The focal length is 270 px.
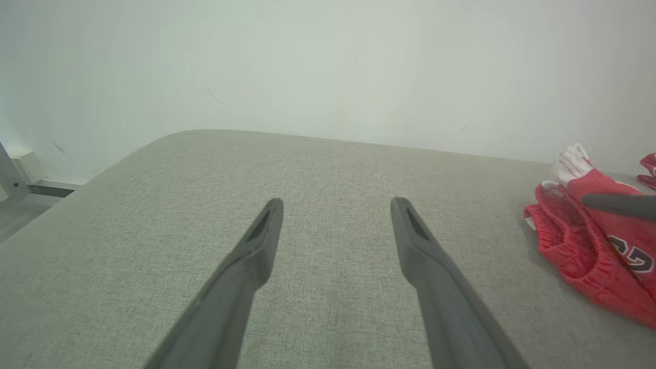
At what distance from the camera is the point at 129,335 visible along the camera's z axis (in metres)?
0.166

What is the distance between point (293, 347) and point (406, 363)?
0.246 ft

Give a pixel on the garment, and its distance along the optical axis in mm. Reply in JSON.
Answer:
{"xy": [598, 258], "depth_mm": 190}

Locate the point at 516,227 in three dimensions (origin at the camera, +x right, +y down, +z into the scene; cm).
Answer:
(20.1, 4.5, 26.9)

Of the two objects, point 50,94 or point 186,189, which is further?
point 50,94

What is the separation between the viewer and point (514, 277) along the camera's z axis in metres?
0.216

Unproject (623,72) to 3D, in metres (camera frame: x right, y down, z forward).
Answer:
(0.639, -0.245, 0.527)

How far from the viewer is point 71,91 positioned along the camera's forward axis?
2.018 feet

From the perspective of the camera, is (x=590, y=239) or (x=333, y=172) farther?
(x=333, y=172)

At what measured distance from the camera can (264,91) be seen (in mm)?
599

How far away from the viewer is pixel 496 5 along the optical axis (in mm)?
496

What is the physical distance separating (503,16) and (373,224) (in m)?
0.532

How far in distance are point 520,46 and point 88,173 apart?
1.106m

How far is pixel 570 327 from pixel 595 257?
6.0 cm

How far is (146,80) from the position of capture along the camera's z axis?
0.597 m

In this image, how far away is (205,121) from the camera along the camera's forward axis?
637 millimetres

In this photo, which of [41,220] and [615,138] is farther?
[615,138]

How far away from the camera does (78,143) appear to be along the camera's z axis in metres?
0.682
